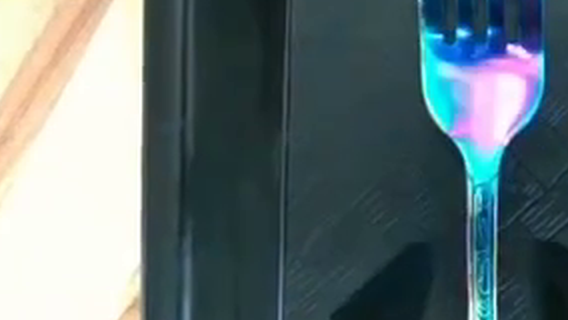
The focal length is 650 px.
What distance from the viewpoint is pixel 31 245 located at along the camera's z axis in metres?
0.17

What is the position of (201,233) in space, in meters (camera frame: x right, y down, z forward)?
(-0.016, 0.015, 0.139)

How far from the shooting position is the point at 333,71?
0.464ft

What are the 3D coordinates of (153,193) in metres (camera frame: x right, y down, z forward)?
(-0.025, 0.007, 0.139)

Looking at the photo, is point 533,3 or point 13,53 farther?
point 13,53

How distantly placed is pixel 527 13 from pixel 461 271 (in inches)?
2.20

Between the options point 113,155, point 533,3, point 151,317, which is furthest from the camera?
point 113,155

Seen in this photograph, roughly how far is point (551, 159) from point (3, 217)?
5.13 inches

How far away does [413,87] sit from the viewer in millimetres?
136

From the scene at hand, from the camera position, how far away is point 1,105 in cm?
17.2

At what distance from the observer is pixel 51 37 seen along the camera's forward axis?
0.548 feet

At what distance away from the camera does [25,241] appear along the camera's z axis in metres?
0.17

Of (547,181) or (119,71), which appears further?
(119,71)

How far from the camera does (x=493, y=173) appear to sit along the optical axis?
12.9 centimetres

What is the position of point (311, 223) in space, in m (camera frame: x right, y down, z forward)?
(0.007, 0.014, 0.145)

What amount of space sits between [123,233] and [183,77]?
4.8cm

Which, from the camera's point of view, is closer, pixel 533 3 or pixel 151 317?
pixel 533 3

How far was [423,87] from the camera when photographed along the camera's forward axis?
0.14 m

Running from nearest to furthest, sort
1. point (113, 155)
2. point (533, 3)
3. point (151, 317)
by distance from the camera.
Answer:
point (533, 3)
point (151, 317)
point (113, 155)

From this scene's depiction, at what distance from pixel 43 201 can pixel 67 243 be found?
12mm

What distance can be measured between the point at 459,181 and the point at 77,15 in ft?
0.32

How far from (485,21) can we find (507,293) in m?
0.06

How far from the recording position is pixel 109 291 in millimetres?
165
